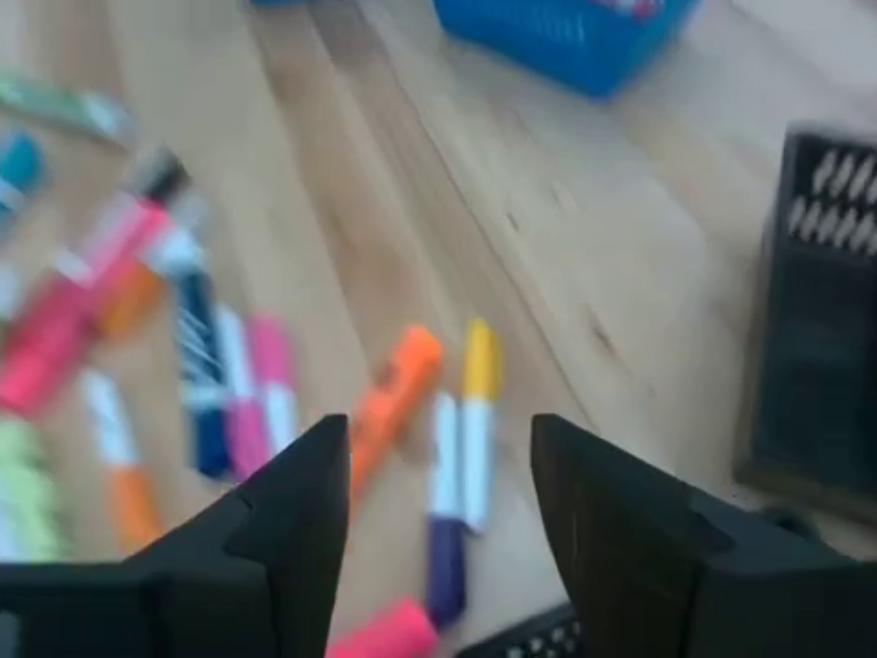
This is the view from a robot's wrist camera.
1. An arrow drawn on the photo from the yellow-capped marker seen at <485, 359> to the pink marker seen at <269, 340> points which way horizontally, left or right?
left
2. Relative to the pink marker seen at <269, 340>, is a leftward gripper move in the camera view a move away from or toward it?
toward
3. If this photo were rotated a quarter turn anticlockwise, which part would the blue basket seen at <587, 44> end up in, top or bottom?
top
